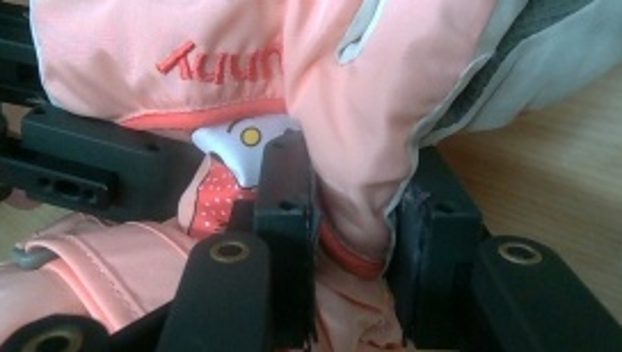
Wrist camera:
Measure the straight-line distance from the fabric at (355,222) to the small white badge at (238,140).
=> 3.3cm
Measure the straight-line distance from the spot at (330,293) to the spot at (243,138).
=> 3.8cm
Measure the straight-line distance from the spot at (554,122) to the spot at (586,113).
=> 0.9cm
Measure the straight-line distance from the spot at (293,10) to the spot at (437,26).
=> 2.9cm
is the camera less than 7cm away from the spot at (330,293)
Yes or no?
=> no
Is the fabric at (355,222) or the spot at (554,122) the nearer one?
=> the fabric at (355,222)
